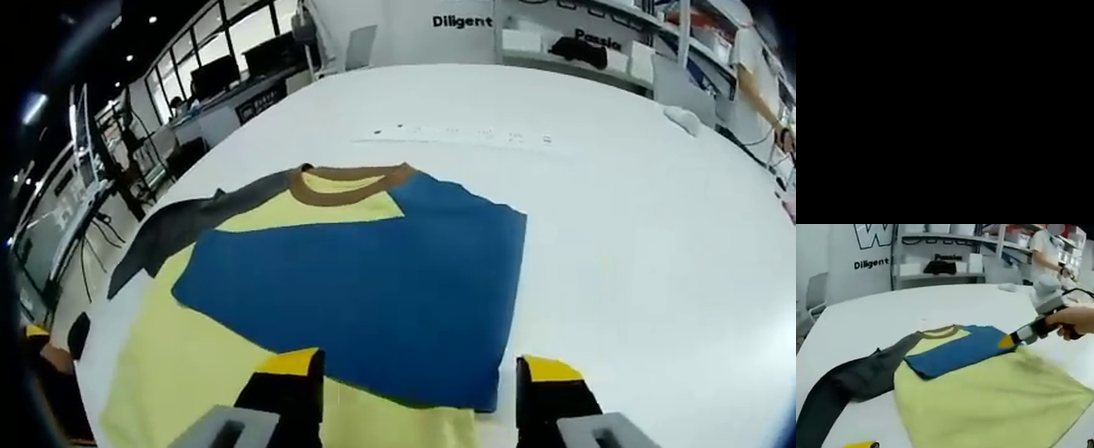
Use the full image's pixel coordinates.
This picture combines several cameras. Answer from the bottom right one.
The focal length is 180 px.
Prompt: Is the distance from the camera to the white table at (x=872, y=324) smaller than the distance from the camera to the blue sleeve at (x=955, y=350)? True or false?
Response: False.

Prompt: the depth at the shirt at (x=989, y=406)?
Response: 26.7cm.

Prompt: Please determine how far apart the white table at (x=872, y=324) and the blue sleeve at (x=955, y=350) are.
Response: 35.1cm.

